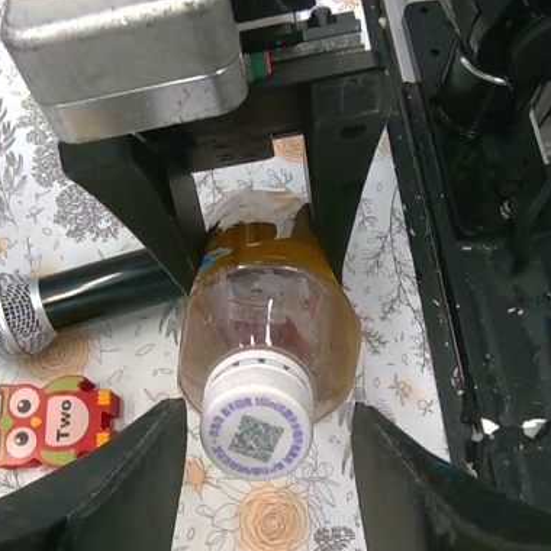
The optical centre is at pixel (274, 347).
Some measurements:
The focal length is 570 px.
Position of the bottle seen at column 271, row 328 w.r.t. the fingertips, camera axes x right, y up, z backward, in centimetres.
(0.1, 2.4, -1.8)
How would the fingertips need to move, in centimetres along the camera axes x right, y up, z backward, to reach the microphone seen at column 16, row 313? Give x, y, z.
(-14.2, 3.7, -16.7)
